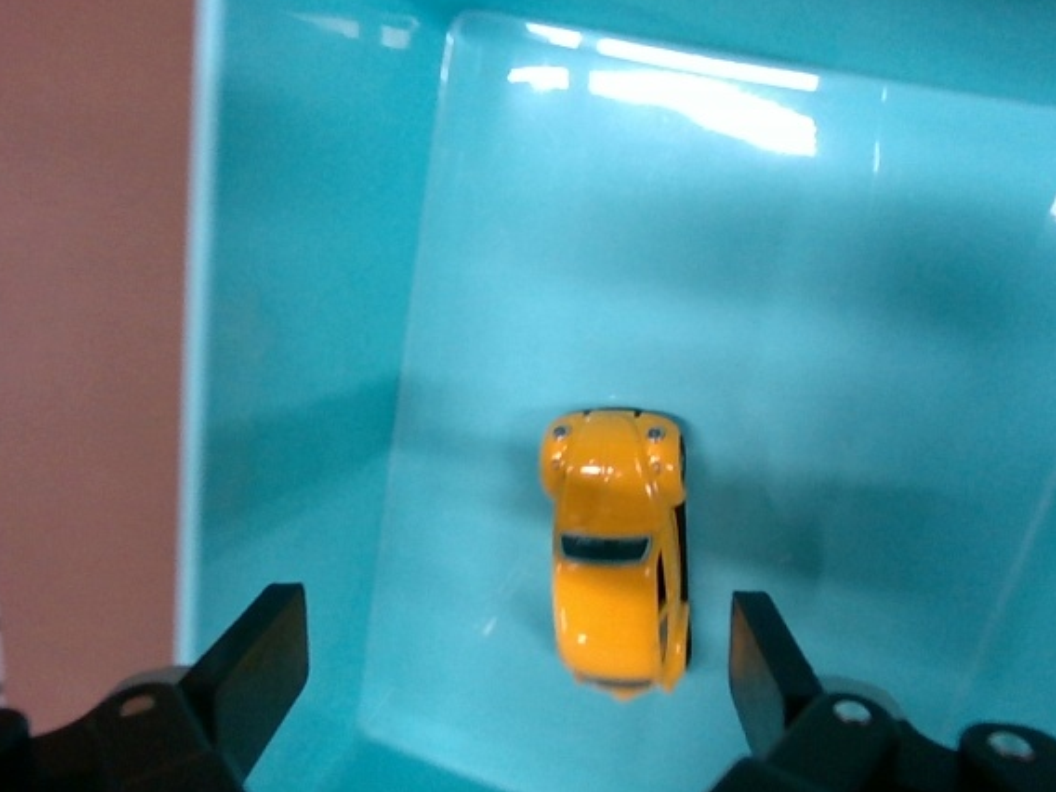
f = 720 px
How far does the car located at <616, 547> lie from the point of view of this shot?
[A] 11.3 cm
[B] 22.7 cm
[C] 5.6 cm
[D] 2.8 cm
[B] 22.7 cm
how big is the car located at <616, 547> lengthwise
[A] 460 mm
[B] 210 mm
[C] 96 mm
[C] 96 mm
